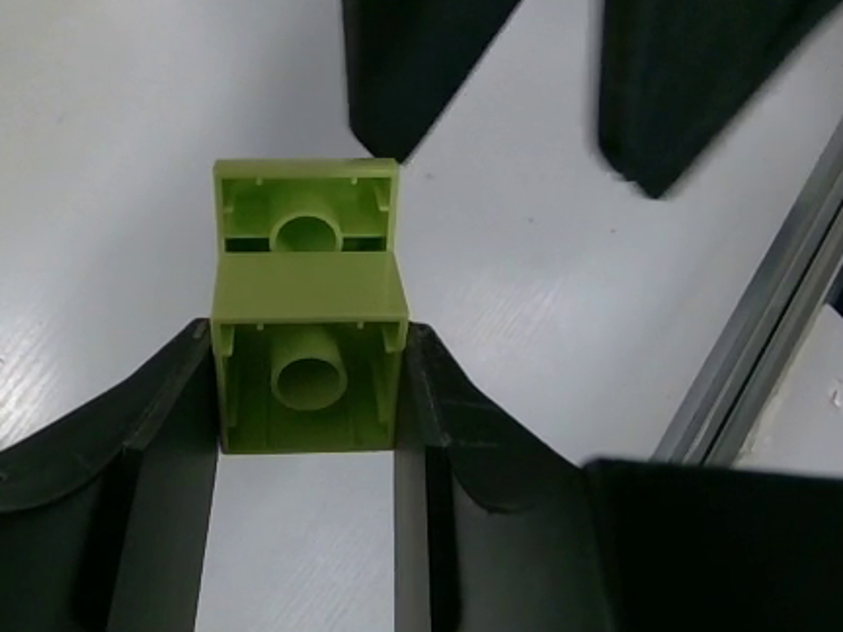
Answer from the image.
The lime green lego at (311, 305) lies at roughly 12 centimetres from the camera.
The breadth of the lime green lego at (311, 305) is about 3 centimetres.
Physically, the lime green lego at (311, 305) is about 5 centimetres in length.
